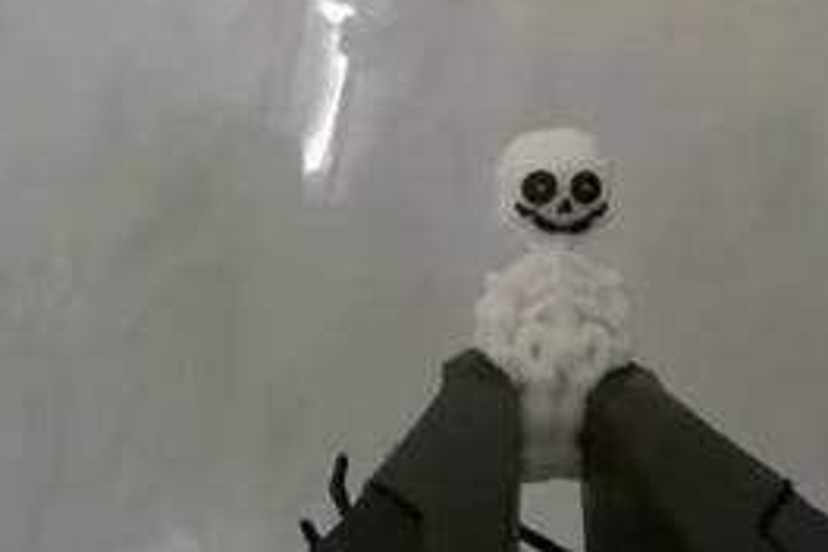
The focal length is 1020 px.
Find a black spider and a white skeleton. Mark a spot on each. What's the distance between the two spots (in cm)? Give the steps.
Black spider: pixel (534, 537), depth ~ 6.9 cm
White skeleton: pixel (550, 308), depth ~ 10.0 cm
Gap in the image plane ~ 1.4 cm
Depth gap = 10.0 - 6.9 = 3.1 cm
Distance = sqrt(gap in the image plane**2 + depth gap**2) = sqrt(1.4**2 + 3.1**2) = 3.4 cm
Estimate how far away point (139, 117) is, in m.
0.147
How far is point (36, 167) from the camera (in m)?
0.143
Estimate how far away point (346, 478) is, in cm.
15.4
